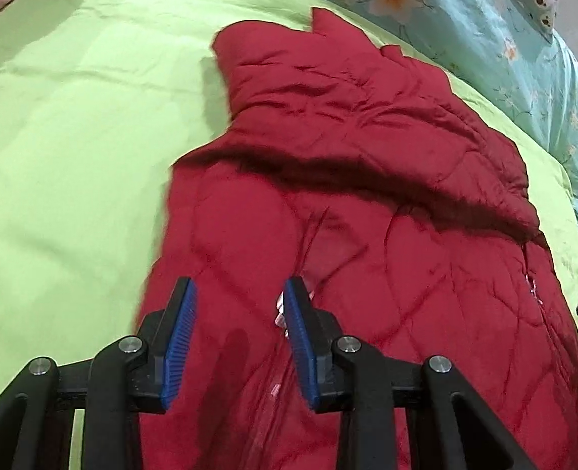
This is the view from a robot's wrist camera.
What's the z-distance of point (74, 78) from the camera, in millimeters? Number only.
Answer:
214
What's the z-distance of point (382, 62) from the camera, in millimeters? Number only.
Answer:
264
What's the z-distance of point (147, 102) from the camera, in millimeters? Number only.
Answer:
239
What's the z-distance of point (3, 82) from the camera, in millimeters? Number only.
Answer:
176
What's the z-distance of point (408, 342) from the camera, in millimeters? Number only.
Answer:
185
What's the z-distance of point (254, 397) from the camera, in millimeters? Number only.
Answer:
138
